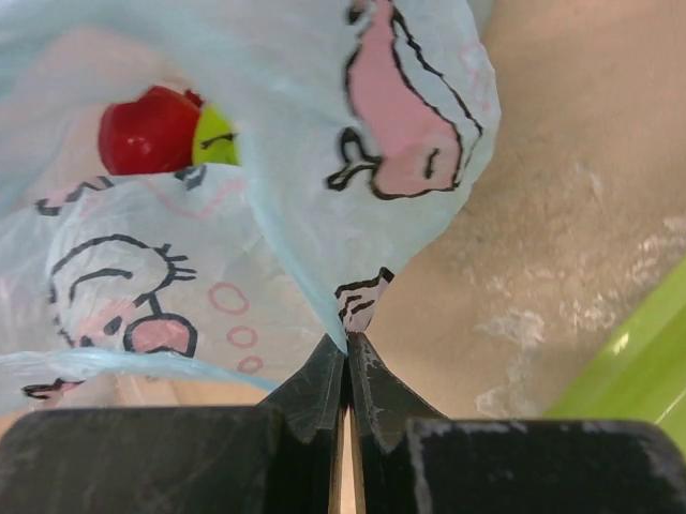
Operator: Work out how far the point at [651, 403] is from the camera's viewpoint.
Robot: ~18.0 centimeters
Operator: Estimate the camera's range to the point at [658, 115].
Robot: ~20.1 centimeters
Operator: What is the depth value of the point at [442, 301]?
Robot: ~24.5 centimeters
Operator: Tell me the distance between the camera and the point at [619, 89].
Robot: ~21.1 centimeters
Operator: Tell me the distance from the viewpoint to the point at [386, 393].
Robot: ~9.1 centimeters
